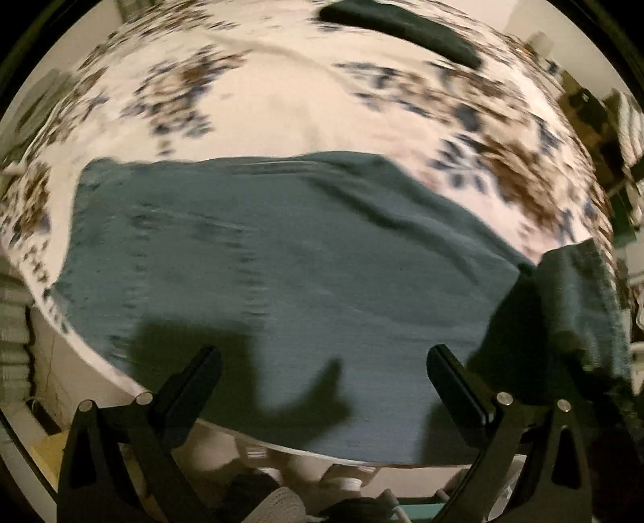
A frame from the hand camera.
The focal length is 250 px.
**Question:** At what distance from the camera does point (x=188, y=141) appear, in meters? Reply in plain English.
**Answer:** Point (x=188, y=141) appears at a camera distance of 0.179 meters.

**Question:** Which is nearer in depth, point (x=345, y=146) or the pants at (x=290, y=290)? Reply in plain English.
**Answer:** Of point (x=345, y=146) and the pants at (x=290, y=290), the one in front from the camera's view is the pants at (x=290, y=290).

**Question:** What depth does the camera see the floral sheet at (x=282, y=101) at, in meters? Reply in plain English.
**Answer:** The z-distance from the camera to the floral sheet at (x=282, y=101) is 0.195 meters.

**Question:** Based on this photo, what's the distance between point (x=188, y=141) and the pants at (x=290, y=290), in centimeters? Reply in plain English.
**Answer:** The actual distance between point (x=188, y=141) and the pants at (x=290, y=290) is close to 17.0 centimeters.

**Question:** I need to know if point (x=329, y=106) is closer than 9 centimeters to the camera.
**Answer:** No

